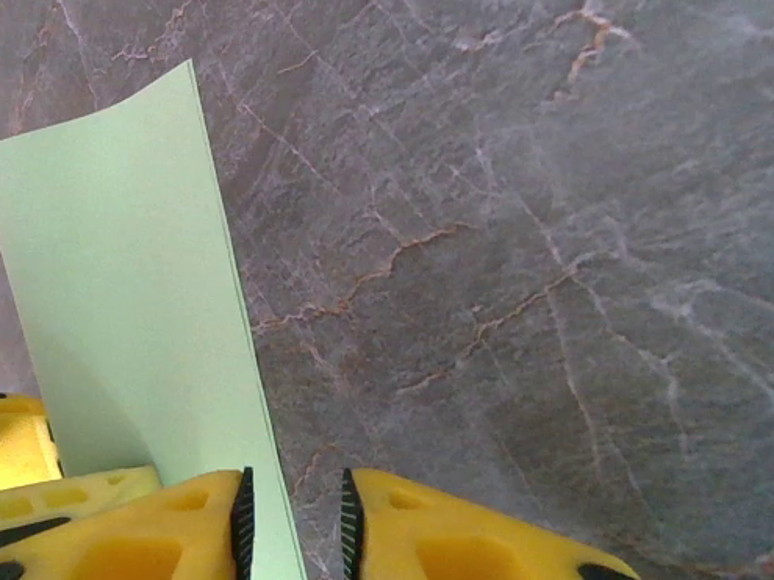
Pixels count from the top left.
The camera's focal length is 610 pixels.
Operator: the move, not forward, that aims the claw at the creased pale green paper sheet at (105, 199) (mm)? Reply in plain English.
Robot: Just 53 millimetres left and 16 millimetres up.
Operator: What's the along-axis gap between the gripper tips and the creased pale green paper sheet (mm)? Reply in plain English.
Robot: Looks like 91 millimetres.
